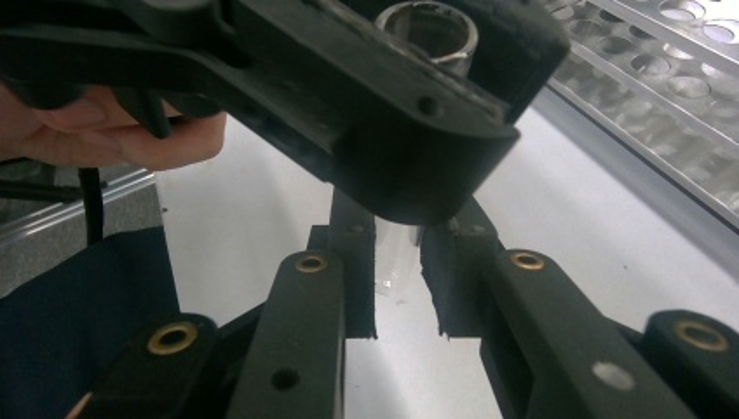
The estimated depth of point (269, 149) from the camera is 262 mm.
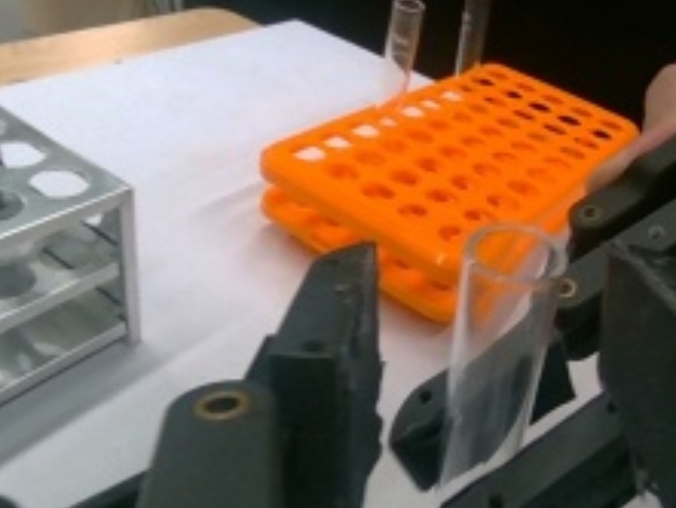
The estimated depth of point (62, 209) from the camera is 229 mm.
